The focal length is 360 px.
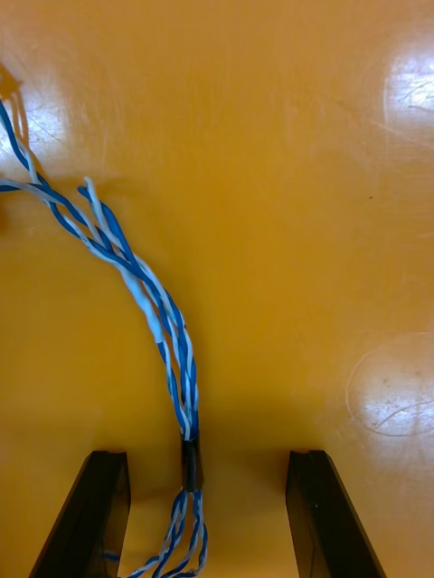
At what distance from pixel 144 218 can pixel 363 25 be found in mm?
55

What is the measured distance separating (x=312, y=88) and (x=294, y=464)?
8.8cm

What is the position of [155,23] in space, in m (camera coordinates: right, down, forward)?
(-0.010, -0.048, 0.064)

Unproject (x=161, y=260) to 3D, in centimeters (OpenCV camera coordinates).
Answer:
(-1.1, -0.6, 7.9)

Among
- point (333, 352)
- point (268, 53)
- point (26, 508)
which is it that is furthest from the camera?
point (26, 508)

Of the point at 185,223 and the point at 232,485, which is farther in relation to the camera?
the point at 232,485

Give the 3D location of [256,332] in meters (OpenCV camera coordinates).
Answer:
(0.011, 0.011, 0.085)

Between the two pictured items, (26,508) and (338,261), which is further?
(26,508)

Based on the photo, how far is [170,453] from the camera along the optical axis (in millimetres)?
99

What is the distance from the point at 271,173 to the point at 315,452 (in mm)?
74

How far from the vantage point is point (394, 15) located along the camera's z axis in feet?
0.209

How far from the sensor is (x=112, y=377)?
0.090 meters

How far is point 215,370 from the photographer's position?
8.9cm

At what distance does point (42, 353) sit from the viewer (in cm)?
8.8

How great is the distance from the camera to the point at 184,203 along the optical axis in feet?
0.247

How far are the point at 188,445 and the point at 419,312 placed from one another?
2.59 inches

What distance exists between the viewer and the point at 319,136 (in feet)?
0.231

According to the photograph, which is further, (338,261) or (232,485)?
(232,485)

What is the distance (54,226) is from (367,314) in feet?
0.241

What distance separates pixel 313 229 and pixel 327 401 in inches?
1.78

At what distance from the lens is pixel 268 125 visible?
70 millimetres

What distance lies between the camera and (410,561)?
0.371 ft

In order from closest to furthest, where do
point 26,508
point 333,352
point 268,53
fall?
point 268,53, point 333,352, point 26,508
